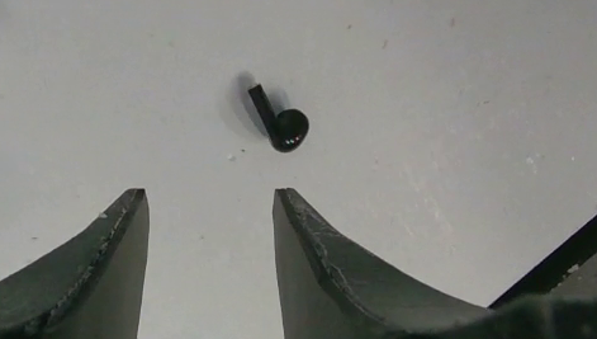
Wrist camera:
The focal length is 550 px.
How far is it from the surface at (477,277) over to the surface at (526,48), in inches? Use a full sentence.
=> distance from the surface at (477,277) to the surface at (526,48) is roughly 4.9 inches
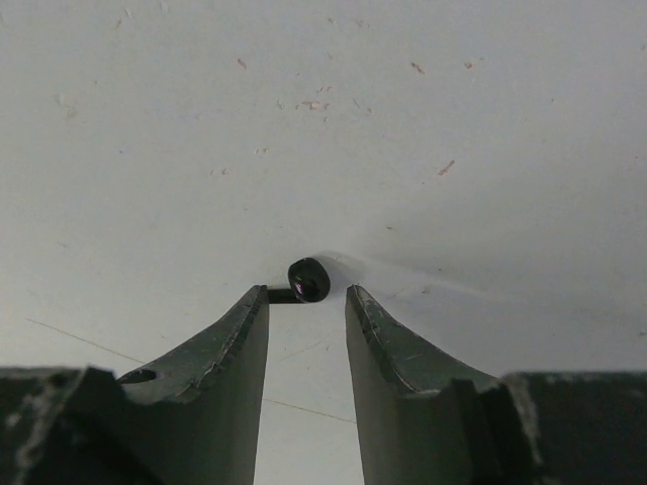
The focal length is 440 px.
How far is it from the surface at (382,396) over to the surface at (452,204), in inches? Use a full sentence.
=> distance from the surface at (382,396) to the surface at (452,204) is roughly 4.3 inches
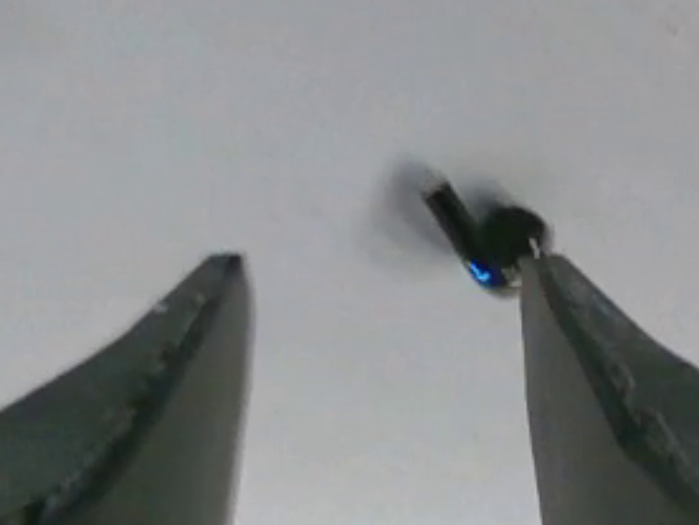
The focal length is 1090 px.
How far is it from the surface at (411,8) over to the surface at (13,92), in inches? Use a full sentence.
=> distance from the surface at (411,8) to the surface at (13,92) is roughly 2.6 inches
